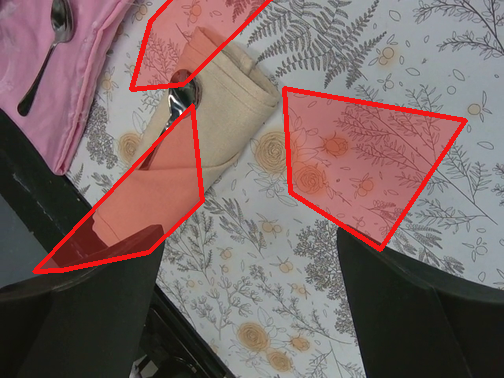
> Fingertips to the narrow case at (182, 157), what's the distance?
18.1 cm from the fingertips.
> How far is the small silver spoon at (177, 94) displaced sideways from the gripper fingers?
Approximately 6.9 cm to the left.
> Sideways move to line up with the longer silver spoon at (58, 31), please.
Best guess: 21.4 cm to the left.
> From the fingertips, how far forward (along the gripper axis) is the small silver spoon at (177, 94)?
17.1 cm forward.
